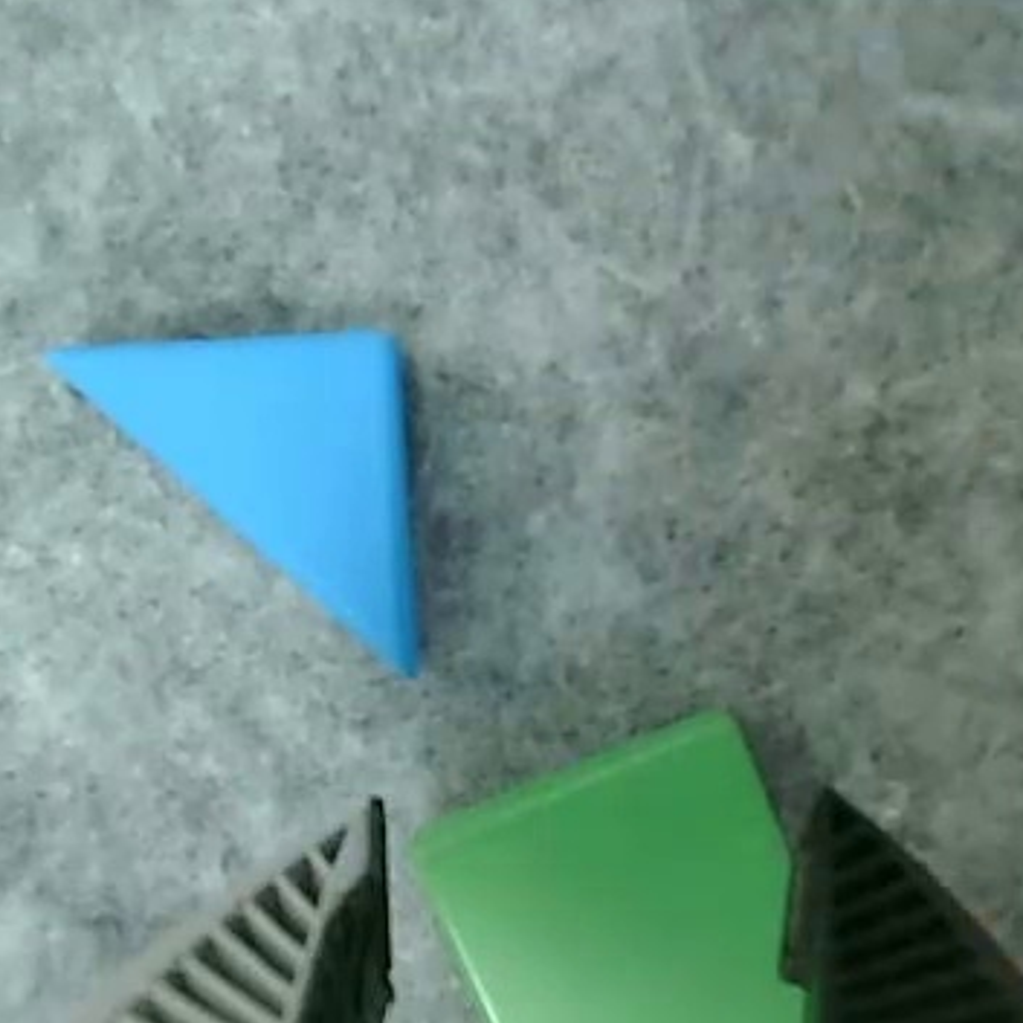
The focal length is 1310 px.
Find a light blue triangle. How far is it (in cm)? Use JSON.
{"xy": [288, 465], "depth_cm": 11.7}
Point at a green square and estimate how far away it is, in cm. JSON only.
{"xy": [612, 960], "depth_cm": 12.4}
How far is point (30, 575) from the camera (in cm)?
12.8
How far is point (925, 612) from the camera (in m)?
0.127
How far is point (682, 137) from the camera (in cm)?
11.6
